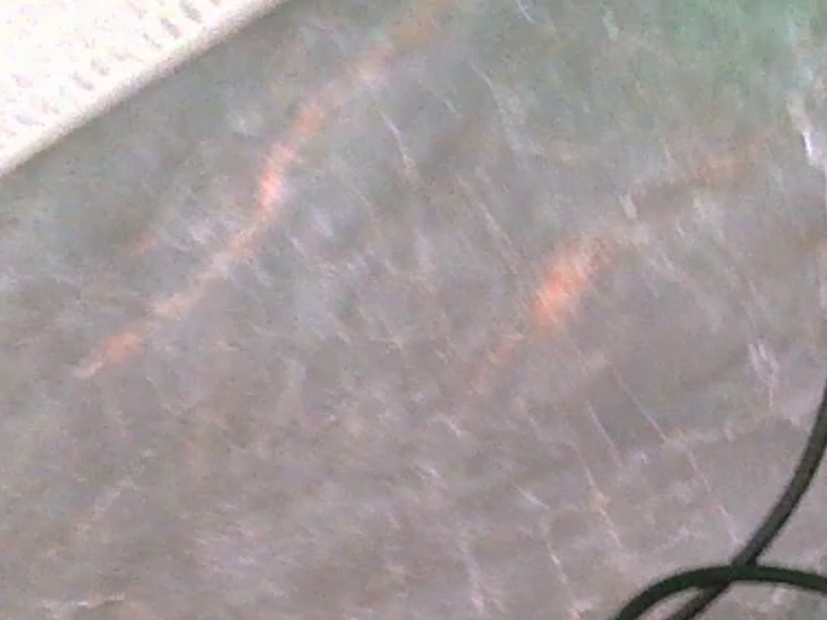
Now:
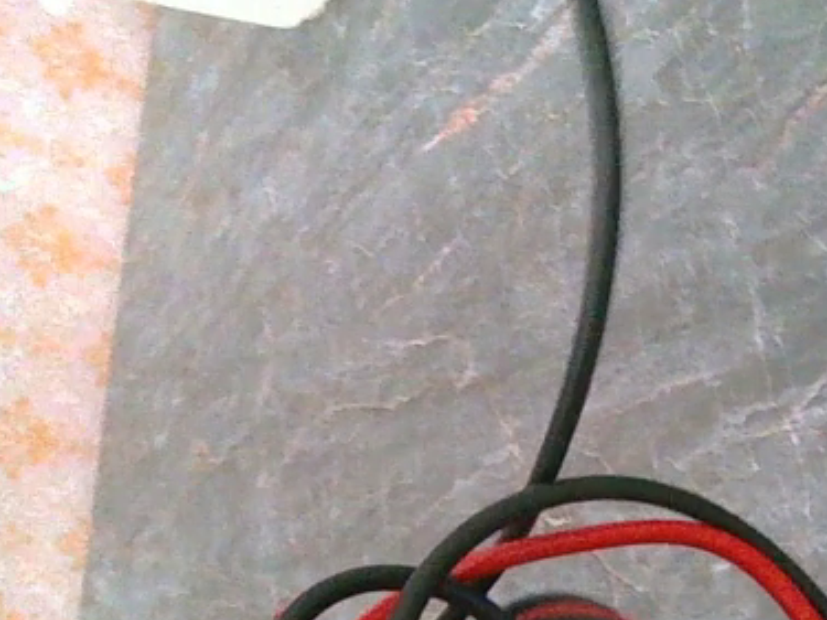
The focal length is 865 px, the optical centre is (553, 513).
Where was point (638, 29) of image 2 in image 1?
[313, 262]
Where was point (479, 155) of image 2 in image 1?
[144, 387]
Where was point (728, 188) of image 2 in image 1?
[427, 435]
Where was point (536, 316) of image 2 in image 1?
[226, 574]
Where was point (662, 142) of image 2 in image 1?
[351, 382]
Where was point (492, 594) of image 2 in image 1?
out of view
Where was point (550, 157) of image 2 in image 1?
[227, 393]
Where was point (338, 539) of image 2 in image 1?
out of view
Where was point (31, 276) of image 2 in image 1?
out of view
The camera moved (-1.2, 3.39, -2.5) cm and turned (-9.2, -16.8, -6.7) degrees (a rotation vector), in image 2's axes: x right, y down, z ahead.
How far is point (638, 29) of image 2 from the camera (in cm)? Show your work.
In image 1: (313, 262)
Lens distortion: small
With the camera's turn undone = (313, 262) rotated by (9.2, 16.8, 6.7) degrees = (606, 101)
Disparity in y = 101 - 29 = 72 px
Pixels from centre = 101 - 513 = -412 px
Depth = (focal length × move down - pixels from centre × move ahead) / disparity = (865 × 3.39 - (-412) × (-2.5)) / 72 = (2932.35 - 1030) / 72 = 1902.35 / 72 = 26.4 cm
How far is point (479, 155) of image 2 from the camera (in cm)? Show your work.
In image 1: (144, 387)
Lens distortion: small
With the camera's turn undone = (144, 387) rotated by (9.2, 16.8, 6.7) degrees = (438, 226)
Disparity in y = 226 - 155 = 71 px
Pixels from centre = 226 - 513 = -287 px
Depth = (focal length × move down - pixels from centre × move ahead) / disparity = (865 × 3.39 - (-287) × (-2.5)) / 71 = (2932.35 - 717.5) / 71 = 2214.85 / 71 = 31.2 cm
